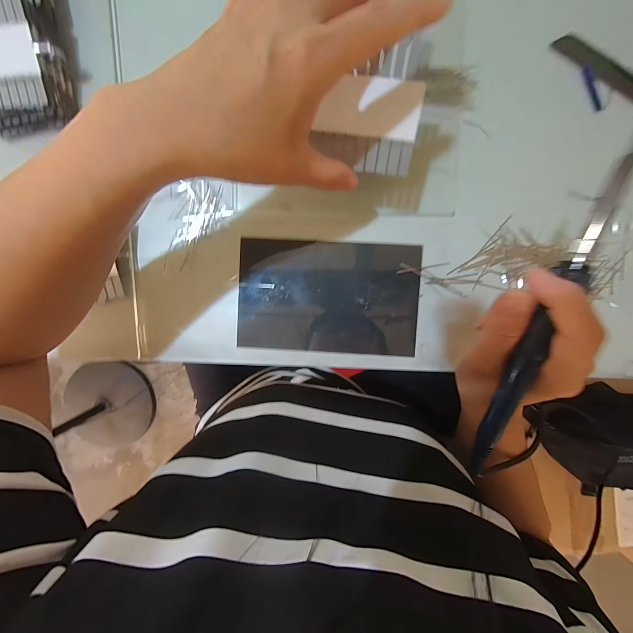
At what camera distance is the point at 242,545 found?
0.151m

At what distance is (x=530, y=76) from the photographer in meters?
0.237

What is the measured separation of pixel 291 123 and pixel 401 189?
0.145 m

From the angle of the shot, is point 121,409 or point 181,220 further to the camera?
point 121,409

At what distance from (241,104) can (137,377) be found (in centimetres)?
115.7

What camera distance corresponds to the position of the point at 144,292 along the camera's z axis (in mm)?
264

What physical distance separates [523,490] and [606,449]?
288 millimetres

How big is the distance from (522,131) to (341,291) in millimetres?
216

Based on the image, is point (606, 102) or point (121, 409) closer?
point (606, 102)

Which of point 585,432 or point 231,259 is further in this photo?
point 585,432

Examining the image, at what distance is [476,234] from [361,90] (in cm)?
15.4

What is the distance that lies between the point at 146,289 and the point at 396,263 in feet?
0.797

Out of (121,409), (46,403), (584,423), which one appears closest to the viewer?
(46,403)

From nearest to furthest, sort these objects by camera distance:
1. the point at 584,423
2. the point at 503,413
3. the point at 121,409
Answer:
the point at 503,413 < the point at 584,423 < the point at 121,409

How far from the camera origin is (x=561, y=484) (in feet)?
1.631

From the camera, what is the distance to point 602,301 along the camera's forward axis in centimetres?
24.5

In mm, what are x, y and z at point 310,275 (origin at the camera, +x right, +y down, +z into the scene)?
(-6, -39, 258)

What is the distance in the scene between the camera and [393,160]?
0.189 m

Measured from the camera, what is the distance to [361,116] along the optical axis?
185 millimetres

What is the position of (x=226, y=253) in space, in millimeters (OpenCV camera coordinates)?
(-87, -61, 260)

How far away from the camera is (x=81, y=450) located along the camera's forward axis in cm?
113.2

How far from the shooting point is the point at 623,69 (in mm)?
235

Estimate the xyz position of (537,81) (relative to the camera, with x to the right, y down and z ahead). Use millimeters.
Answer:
(195, -207, 237)
